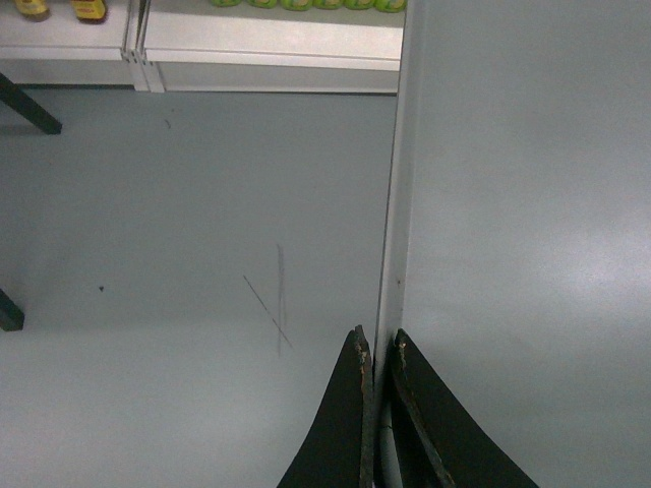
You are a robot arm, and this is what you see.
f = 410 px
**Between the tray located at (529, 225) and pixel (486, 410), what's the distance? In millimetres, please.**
That's roughly 52 millimetres.

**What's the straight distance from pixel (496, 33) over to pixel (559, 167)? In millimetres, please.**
I get 52 millimetres.

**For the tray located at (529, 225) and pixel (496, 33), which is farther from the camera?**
The more distant is pixel (496, 33).

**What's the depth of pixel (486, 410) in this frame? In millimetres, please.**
It's roughly 104 millimetres from the lens.

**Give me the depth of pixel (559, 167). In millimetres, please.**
123 millimetres.

